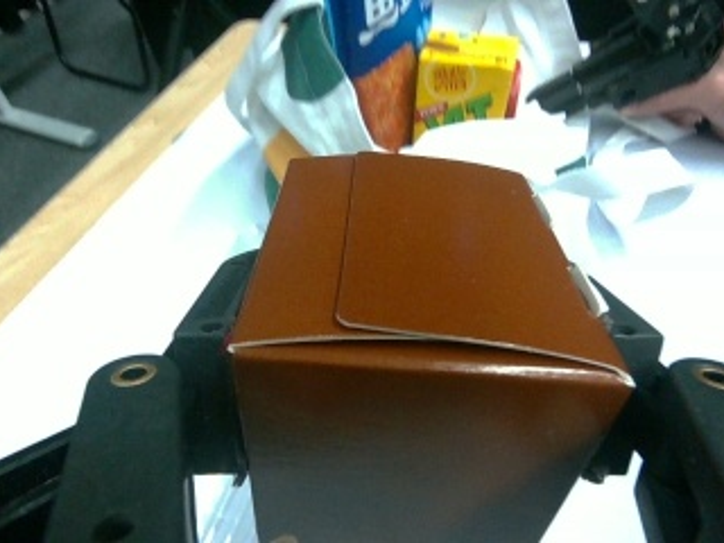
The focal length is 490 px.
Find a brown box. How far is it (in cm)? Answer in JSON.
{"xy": [428, 374], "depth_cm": 6.7}
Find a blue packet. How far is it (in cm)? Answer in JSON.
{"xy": [383, 35], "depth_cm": 31.7}
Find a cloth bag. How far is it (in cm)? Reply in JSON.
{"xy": [591, 170], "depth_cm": 28.1}
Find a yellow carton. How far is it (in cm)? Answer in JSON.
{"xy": [467, 78], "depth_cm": 33.1}
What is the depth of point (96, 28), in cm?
195.0
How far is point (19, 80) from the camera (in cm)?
175.5
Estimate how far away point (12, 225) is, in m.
1.30
